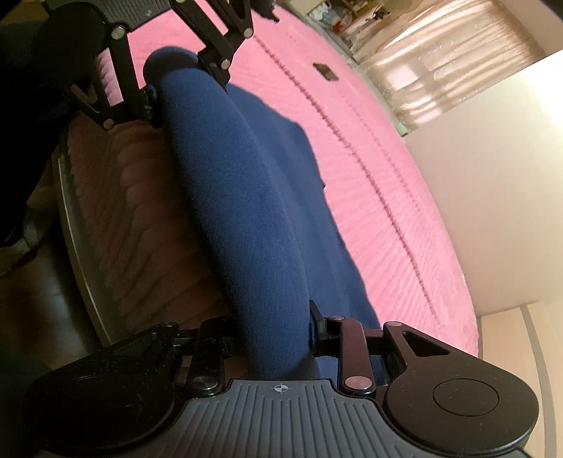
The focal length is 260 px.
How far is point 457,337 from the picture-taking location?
24.58 inches

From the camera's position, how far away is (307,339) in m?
0.098

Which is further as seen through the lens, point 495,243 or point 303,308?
point 495,243

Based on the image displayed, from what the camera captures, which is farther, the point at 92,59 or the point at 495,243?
the point at 495,243

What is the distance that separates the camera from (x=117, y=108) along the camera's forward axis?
0.385ft

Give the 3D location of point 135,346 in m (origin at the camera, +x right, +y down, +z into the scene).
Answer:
(-0.045, 0.034, 0.067)

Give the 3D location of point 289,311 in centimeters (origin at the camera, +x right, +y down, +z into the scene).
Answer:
(0.4, 2.9, 9.8)

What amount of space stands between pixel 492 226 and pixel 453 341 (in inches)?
34.36

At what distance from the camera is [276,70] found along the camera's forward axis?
1.354 ft

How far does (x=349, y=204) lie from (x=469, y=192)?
44.10 inches

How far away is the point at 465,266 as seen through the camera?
119.7cm

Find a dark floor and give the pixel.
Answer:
(31, 282)

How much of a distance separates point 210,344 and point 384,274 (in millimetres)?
354

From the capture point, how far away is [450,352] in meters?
0.061

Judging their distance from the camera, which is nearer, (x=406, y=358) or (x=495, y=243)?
(x=406, y=358)

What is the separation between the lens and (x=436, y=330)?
48.2 cm

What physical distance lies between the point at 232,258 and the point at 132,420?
0.228ft

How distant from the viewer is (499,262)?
3.490 feet

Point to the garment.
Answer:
[246,197]
